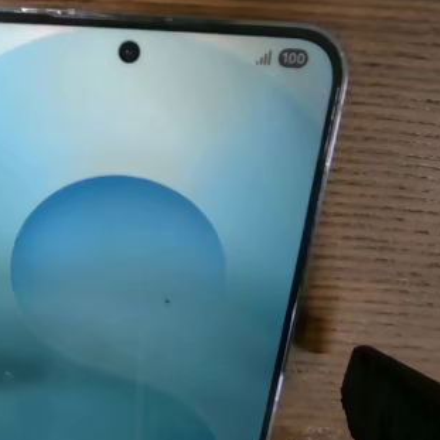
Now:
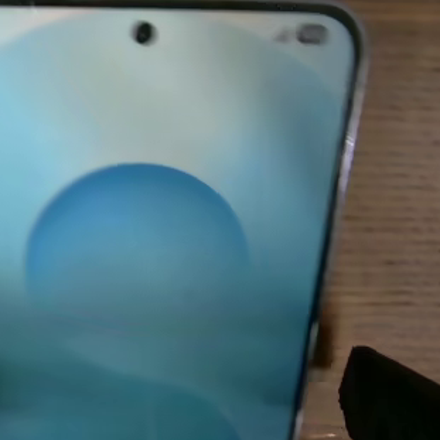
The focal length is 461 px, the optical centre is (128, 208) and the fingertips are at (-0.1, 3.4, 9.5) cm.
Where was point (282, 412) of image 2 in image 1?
[256, 412]
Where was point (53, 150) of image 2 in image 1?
[38, 162]
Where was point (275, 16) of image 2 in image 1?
[258, 40]
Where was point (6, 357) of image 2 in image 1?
out of view
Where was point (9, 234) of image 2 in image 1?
out of view
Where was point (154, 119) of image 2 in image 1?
[137, 135]
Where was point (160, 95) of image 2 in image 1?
[143, 112]
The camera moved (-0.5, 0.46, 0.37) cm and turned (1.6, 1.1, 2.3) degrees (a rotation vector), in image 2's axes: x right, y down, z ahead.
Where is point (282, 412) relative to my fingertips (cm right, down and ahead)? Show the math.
Same point in image 1: (256, 412)
Lens distortion: small
Corrected for the turn = (256, 412) rotated by (-1.6, -1.1, -2.3) degrees = (256, 421)
Disparity in x = 256 - 282 = -26 px
Pixels from centre = 256 - 128 = 128 px
Depth = (focal length × move right - pixels from centre × move ahead) / disparity = (461 × (-0.5) - 128 × 0.37) / (-26) = (-230.5 - 47.36) / (-26) = -277.86 / (-26) = 10.7 cm
Right of the camera = (x - centre x) × depth / focal length = (282 - 128) × 10.7 / 461 = 3.6 cm
Down from the camera = (y - centre y) × depth / focal length = (412 - 208) × 10.7 / 461 = 4.7 cm
From the fingertips = (right, down, depth) - fingertips = (3.6, 4.7, 10.7) - (-0.1, 3.4, 9.5) = (3.7, 1.3, 1.2) cm
Between the fingers? maybe
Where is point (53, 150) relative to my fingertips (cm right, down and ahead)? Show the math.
Same point in image 1: (38, 162)
Lens distortion: small
Corrected for the turn = (38, 162) rotated by (-1.6, -1.1, -2.3) degrees = (27, 179)
Disparity in y = 179 - 150 = 29 px
Pixels from centre = 179 - 208 = -29 px
Depth = (focal length × move down - pixels from centre × move ahead) / disparity = (461 × 0.46 - (-29) × 0.37) / 29 = (212.06 - (-10.73)) / 29 = 222.79 / 29 = 7.7 cm
Right of the camera = (x - centre x) × depth / focal length = (53 - 128) × 7.7 / 461 = -1.3 cm
Down from the camera = (y - centre y) × depth / focal length = (150 - 208) × 7.7 / 461 = -1.0 cm
From the fingertips = (right, down, depth) - fingertips = (-1.3, -1.0, 7.7) - (-0.1, 3.4, 9.5) = (-1.2, -4.4, -1.8) cm
Between the fingers? no
